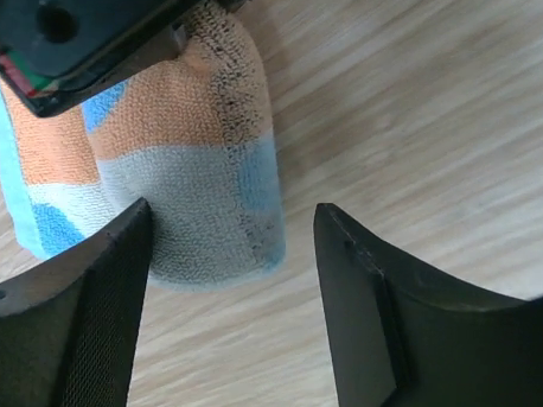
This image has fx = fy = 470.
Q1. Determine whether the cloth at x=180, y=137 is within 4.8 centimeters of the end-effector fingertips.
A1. Yes

